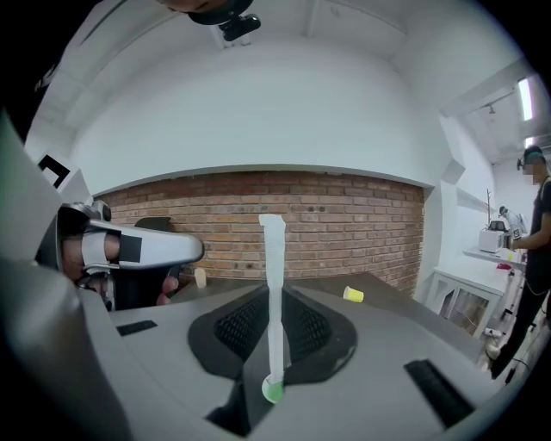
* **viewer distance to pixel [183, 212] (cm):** 75.7
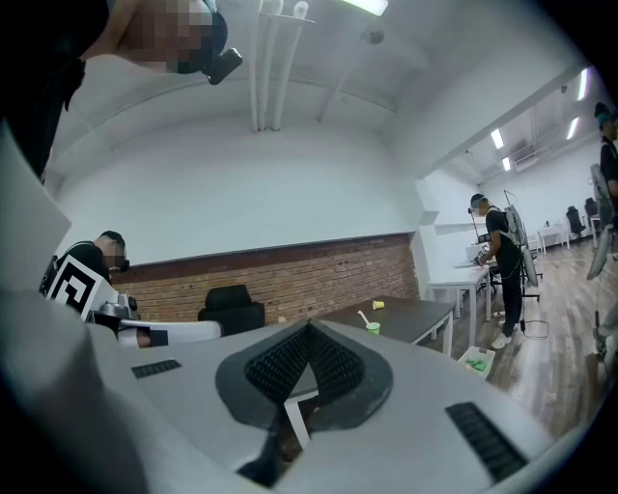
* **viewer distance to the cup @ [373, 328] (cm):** 66.0
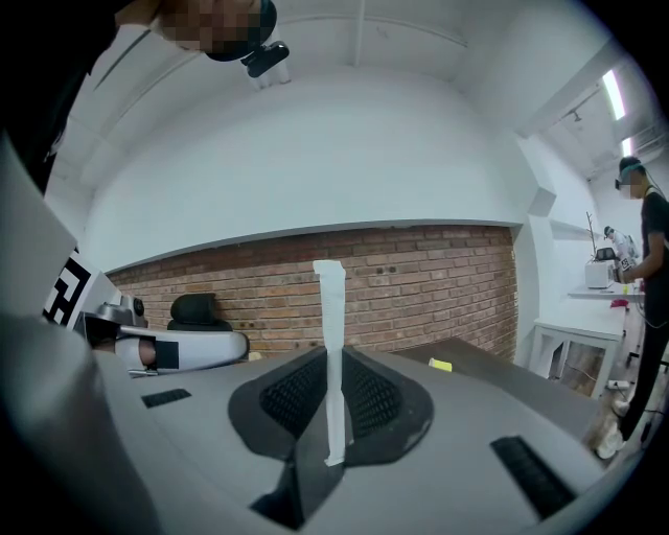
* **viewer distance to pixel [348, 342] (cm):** 76.3
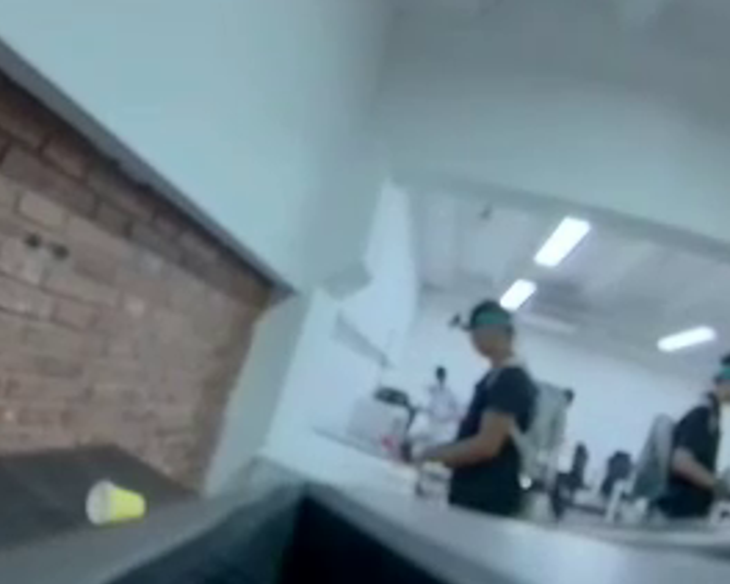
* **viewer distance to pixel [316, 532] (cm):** 9.9
